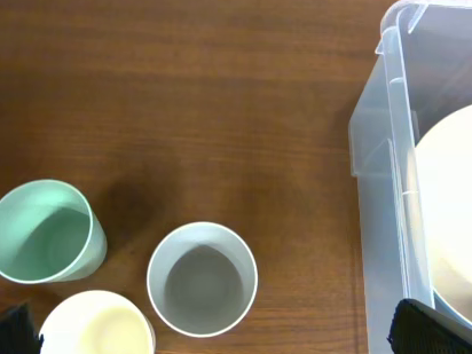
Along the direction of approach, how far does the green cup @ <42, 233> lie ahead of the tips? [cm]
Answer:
21.1 centimetres.
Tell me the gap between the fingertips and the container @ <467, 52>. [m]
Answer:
0.321 metres.
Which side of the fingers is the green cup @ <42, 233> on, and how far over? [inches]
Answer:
Left 6.2 inches.
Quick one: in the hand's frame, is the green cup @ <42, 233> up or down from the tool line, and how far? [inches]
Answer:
Down 4.3 inches.
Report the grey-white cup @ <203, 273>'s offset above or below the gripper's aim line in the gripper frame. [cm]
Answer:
Down 14.4 centimetres.
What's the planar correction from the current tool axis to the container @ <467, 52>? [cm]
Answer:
Right 20.2 centimetres, up 4.1 centimetres.
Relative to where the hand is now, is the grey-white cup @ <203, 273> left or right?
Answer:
Left.
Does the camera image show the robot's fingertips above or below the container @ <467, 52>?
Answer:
Below.
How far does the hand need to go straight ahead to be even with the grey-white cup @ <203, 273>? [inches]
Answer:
7.8 inches.
